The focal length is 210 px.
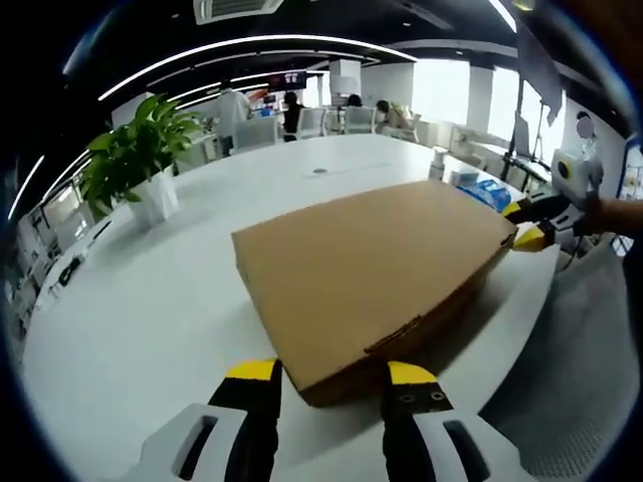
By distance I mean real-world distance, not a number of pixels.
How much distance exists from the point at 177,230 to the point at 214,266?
20.6cm

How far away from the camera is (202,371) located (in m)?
0.171

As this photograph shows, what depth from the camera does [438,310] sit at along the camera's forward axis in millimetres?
123

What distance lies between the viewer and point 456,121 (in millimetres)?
3264

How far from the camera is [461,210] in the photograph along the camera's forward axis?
8.10 inches

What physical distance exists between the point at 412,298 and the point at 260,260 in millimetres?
108

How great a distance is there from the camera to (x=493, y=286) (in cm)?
24.1

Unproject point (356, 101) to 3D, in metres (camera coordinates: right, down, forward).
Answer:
(0.372, -2.540, 2.618)

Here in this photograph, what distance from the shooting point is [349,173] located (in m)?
0.554

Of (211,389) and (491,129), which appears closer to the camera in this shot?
(211,389)

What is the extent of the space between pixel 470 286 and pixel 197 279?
0.336 m

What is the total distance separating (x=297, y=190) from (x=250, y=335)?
1.192ft

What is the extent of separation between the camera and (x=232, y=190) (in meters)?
0.509

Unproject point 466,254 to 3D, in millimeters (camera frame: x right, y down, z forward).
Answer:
(111, -7, 151)

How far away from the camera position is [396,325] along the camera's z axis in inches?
4.23

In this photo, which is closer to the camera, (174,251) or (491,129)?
(174,251)

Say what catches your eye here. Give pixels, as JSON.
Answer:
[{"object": "potted plant", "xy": [136, 156]}]

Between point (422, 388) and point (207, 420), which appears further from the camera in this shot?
point (422, 388)
